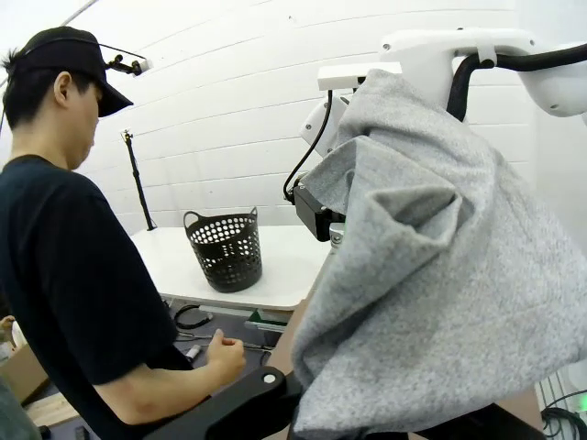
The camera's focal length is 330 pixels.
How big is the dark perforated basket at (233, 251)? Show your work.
Actual size ≈ 25.7 cm
Edge pixels: (220, 215), (227, 291)
Apparent size = sqrt((227 - 220)^2 + (291 - 215)^2) = 76 px
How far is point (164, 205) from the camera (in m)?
2.153
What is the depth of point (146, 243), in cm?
155.0
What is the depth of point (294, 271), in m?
1.088
